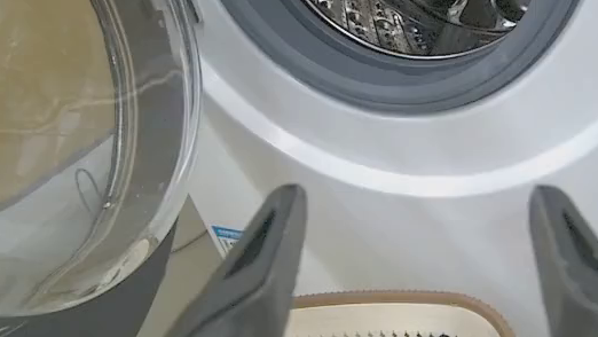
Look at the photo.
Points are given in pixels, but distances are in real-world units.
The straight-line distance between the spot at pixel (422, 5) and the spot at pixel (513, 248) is 0.435m.
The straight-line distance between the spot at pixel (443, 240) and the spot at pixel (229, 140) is 0.249m.
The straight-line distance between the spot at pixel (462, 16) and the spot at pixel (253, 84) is 0.382m.
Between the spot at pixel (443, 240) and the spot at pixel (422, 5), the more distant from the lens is the spot at pixel (422, 5).
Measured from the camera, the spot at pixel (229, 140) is 0.621m away.
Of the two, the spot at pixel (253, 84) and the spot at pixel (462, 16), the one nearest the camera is the spot at pixel (253, 84).
